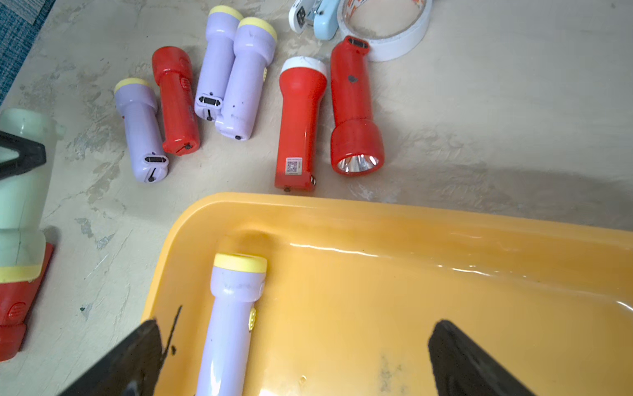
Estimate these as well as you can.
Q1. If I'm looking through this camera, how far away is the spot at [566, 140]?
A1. 23.4cm

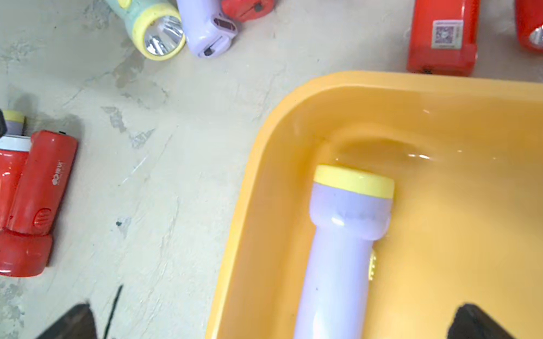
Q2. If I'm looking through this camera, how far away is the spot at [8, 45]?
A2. 44.8cm

